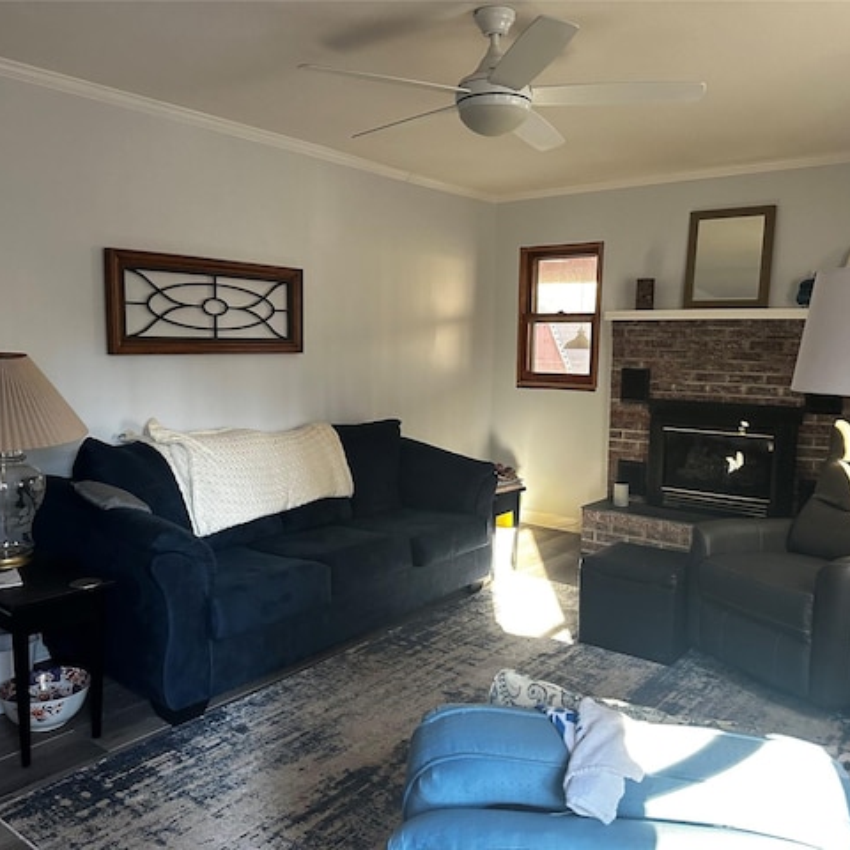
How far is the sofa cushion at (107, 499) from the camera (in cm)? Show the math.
Endpoints: (74, 488), (151, 510)
Real size: about 31.0 cm
Apparent size = sqrt((151 - 74)^2 + (510 - 488)^2) = 80 px
Focal length: about 780 px
Depth = focal length * real size / apparent size = 780 * 31.0 / 80 = 302.2 cm
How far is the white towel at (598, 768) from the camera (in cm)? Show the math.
Endpoints: (617, 710), (595, 820)
Real size: about 15.2 cm
Apparent size = sqrt((617 - 595)^2 + (820 - 710)^2) = 112 px
Depth = focal length * real size / apparent size = 780 * 15.2 / 112 = 105.9 cm
